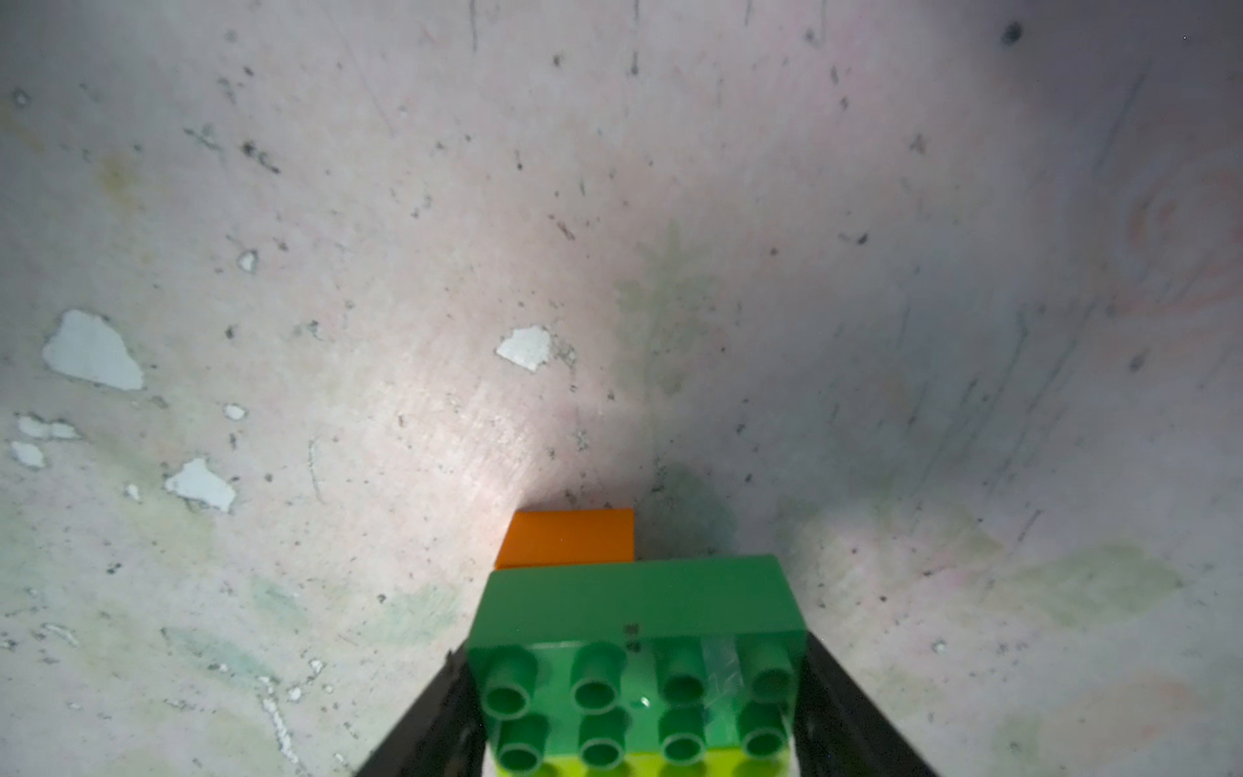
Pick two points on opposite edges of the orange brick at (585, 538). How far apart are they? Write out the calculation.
Real size ≈ 3.2 cm
Opposite edges: (503, 540), (633, 537)
Apparent size = √((633 − 503)² + (540 − 537)²) = 130 px
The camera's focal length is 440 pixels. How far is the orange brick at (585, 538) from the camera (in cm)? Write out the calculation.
Depth = focal length × real size ÷ apparent size = 440 × 3.2 ÷ 130 = 10.8 cm
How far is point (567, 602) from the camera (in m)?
0.085
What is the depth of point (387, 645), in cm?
13.4
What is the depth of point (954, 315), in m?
0.097
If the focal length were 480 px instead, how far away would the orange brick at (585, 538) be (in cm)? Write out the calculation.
Depth = focal length × real size ÷ apparent size = 480 × 3.2 ÷ 130 = 11.8 cm
